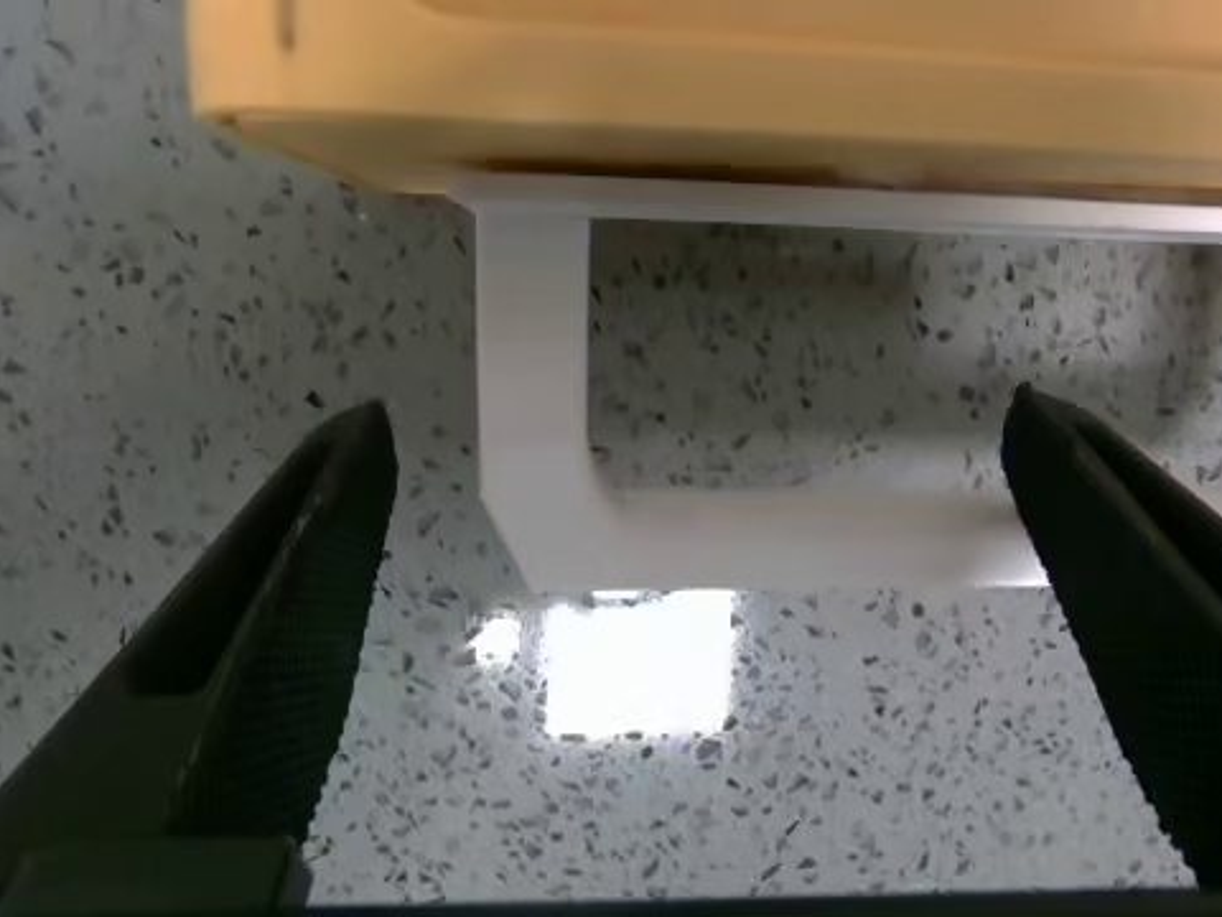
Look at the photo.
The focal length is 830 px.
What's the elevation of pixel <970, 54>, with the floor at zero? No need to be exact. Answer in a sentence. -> Measured up from the floor, pixel <970, 54> is at 8 cm.
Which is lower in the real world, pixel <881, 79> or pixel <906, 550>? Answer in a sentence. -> Of pixel <881, 79> and pixel <906, 550>, pixel <906, 550> is lower.
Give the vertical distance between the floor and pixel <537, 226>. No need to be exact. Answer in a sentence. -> Pixel <537, 226> is 4 cm above the floor.
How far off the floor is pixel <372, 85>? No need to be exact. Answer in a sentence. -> Measured up from the floor, pixel <372, 85> is at 8 cm.
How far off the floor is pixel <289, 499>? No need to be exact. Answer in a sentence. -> Measured up from the floor, pixel <289, 499> is at 6 cm.
